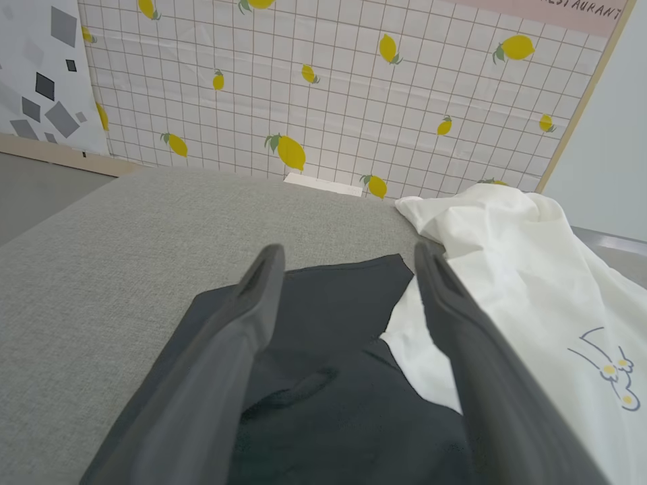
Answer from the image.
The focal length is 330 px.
From the camera, the lemon-patterned grid panel at (337, 87) is more distant than the spot at (313, 409) by 596 mm.
The z-distance from the camera to the spot at (373, 317) is 247 mm.
Of the spot at (618, 186) and the spot at (73, 260), the more distant from the viewpoint is the spot at (618, 186).
Looking through the camera, the spot at (290, 241) is about 315 mm away.
From the camera's viewpoint, the farther of the spot at (280, 190) and the spot at (324, 157) is the spot at (324, 157).
The lemon-patterned grid panel at (337, 87) lies at a distance from the spot at (290, 241) of about 600 mm.
The spot at (73, 260) and the spot at (373, 317) are 244 mm apart.
